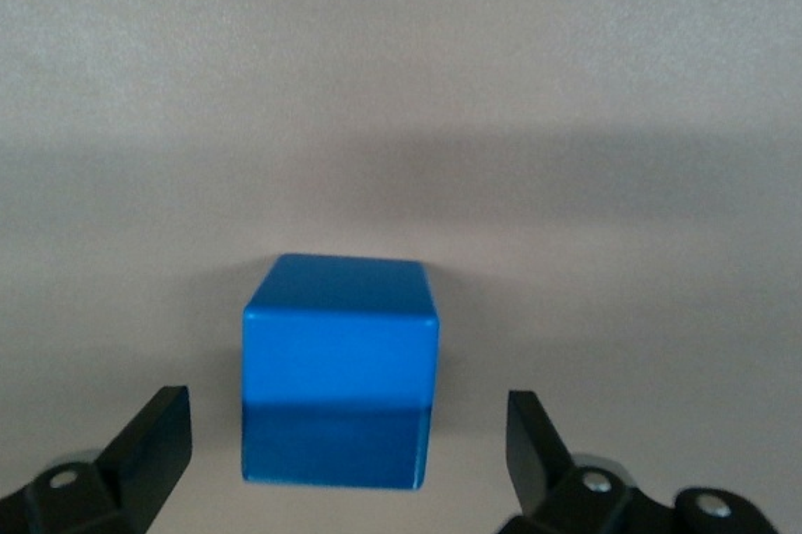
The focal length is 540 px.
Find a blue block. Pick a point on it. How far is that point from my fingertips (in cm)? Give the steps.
Where the fingertips would meet: at (354, 404), depth ≈ 16.4 cm
Blue block: at (340, 330), depth ≈ 13.3 cm
Forward = object depth - fingertip depth = 13.3 - 16.4 = -3.1 cm
Right of the fingertips ≈ -0.1 cm
Down from the fingertips ≈ -3.0 cm
Straight-line distance = sqrt(forward^2 + right^2 + down^2) = sqrt((-3.1)^2 + (-0.1)^2 + (-3.0)^2) = 4.3 cm
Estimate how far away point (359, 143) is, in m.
0.17
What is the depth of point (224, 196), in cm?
17.3
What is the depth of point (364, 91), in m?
0.17
